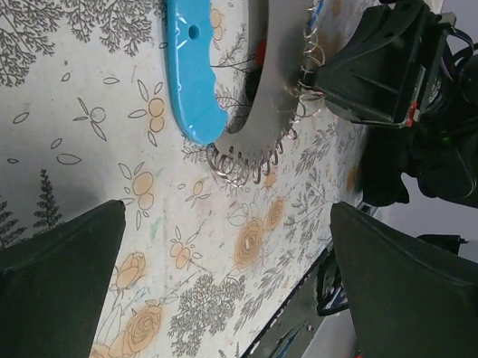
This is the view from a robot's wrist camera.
Q: Is the list [the light-blue strap at (x=188, y=50), the grey curved tag at (x=279, y=23)] already sorted by image x from largest to smallest, with x growing rightward? Answer in JSON.
A: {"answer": "no"}
Q: If the grey curved tag at (x=279, y=23) slid into the light-blue strap at (x=188, y=50), which way would the light-blue strap at (x=188, y=50) get knocked from the camera's view, right or left? Answer in JSON.
A: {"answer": "left"}
